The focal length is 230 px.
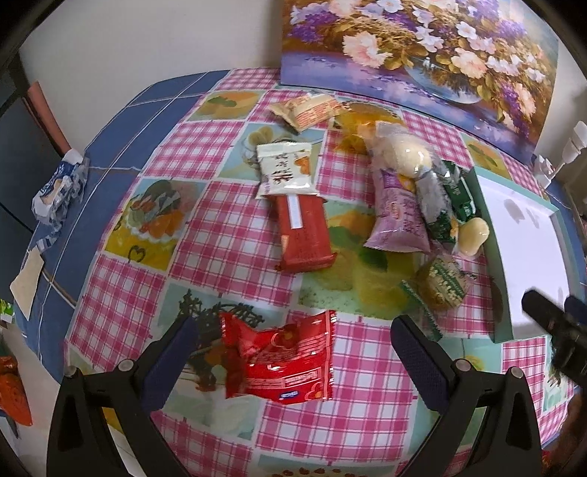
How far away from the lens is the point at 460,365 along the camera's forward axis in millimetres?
57

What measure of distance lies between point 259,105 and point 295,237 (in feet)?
0.90

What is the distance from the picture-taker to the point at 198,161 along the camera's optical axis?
27.2 cm

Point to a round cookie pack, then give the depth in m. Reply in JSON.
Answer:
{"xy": [442, 284], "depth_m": 0.167}

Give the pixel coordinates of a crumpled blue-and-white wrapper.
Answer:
(61,189)

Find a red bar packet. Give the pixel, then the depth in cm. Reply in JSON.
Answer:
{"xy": [305, 234], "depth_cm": 18.7}

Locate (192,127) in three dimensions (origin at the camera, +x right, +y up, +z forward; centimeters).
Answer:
(-16.3, 18.4, 31.6)

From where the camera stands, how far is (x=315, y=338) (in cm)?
14.0

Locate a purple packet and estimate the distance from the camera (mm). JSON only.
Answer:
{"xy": [400, 215], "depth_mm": 184}

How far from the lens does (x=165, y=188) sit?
254mm

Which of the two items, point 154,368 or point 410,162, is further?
point 410,162

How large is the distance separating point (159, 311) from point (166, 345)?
0.444 ft

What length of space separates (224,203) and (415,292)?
213 mm

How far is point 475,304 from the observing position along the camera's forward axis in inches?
6.91

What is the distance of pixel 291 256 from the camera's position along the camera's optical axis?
0.591 ft

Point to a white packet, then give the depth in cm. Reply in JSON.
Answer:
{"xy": [284, 170], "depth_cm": 23.1}

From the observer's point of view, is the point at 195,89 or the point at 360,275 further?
the point at 195,89

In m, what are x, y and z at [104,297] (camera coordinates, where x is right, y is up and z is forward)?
(-0.214, -0.063, 0.185)

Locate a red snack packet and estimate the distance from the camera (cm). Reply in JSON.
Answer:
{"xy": [282, 362], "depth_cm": 13.0}

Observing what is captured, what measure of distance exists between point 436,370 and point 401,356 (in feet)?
0.10

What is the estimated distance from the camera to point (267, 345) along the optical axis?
0.14 metres

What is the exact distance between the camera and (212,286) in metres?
0.19

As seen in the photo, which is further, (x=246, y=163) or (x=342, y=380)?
(x=246, y=163)
